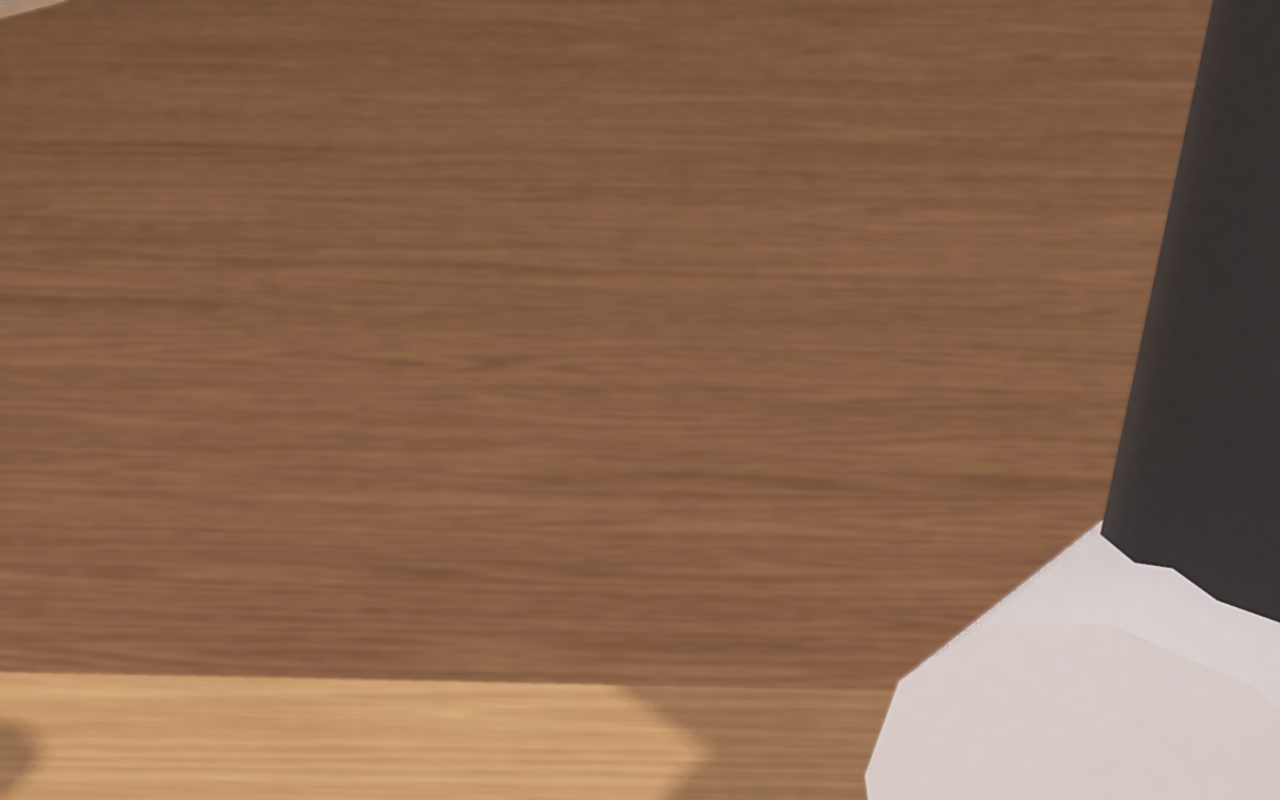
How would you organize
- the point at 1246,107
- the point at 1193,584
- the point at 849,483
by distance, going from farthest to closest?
the point at 849,483, the point at 1193,584, the point at 1246,107

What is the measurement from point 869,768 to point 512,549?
1.572 m

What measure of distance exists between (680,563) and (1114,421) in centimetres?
51.2

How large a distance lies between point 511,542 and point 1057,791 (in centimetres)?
160.4

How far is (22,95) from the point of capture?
2861 millimetres

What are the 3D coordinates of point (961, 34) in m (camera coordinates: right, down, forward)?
(0.494, -0.561, 3.109)

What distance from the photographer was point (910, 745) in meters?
0.251

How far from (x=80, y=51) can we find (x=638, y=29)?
842 mm

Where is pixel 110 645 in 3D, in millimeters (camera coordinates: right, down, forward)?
(-442, 205, 1689)

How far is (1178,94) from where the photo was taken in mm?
2875

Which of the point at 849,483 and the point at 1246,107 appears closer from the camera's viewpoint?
the point at 1246,107

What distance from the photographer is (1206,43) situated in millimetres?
219

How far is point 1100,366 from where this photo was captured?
2.137m

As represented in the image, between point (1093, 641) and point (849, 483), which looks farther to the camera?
point (849, 483)

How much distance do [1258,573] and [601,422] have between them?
1808 millimetres

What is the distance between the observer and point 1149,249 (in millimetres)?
2402

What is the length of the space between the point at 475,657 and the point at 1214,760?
4.850 ft

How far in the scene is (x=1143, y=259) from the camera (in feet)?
7.799

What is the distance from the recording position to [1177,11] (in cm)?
321.2

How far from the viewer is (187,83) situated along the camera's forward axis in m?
2.906

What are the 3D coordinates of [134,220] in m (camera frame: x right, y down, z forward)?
(-0.617, -0.219, 2.472)

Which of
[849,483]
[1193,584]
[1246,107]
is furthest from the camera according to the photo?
[849,483]

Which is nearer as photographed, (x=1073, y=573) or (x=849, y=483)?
(x=1073, y=573)
